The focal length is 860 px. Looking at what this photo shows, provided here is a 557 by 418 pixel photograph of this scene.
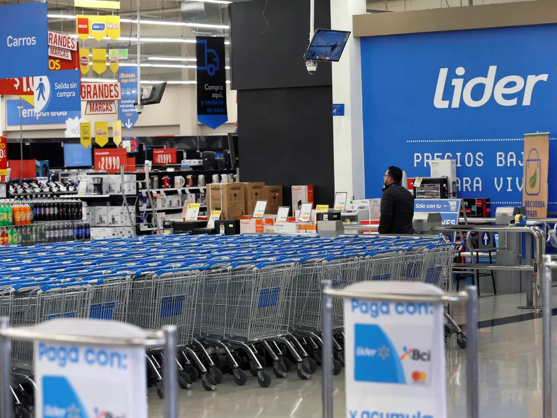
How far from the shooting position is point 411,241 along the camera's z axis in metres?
8.23

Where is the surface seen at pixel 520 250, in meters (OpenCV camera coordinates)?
(3.06, 0.52, 10.85)

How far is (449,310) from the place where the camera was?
29.1ft

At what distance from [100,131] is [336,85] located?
1173cm

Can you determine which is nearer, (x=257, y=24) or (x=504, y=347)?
(x=504, y=347)

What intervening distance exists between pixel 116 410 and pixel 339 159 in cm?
1111

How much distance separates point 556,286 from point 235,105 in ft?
68.7

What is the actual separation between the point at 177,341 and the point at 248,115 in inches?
341

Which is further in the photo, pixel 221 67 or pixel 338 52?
pixel 221 67

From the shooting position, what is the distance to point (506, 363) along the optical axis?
282 inches

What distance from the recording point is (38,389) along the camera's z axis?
8.38ft

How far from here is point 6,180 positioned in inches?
669

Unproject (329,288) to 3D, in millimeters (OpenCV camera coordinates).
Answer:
(200, 313, 3363)

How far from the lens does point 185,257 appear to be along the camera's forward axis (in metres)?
6.96

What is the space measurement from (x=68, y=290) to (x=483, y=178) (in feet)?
27.4

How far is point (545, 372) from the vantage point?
3754mm

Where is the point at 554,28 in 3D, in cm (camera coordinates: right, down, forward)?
(395, -258, 1224)

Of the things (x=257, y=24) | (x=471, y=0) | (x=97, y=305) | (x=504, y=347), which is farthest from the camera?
(x=471, y=0)

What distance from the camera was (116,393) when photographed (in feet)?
7.92

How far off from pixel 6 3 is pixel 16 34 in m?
15.8

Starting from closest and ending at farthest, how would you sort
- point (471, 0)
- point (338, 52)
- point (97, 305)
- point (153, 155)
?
point (97, 305), point (338, 52), point (471, 0), point (153, 155)

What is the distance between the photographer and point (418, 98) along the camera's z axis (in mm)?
13126

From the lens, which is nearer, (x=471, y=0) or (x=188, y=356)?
(x=188, y=356)
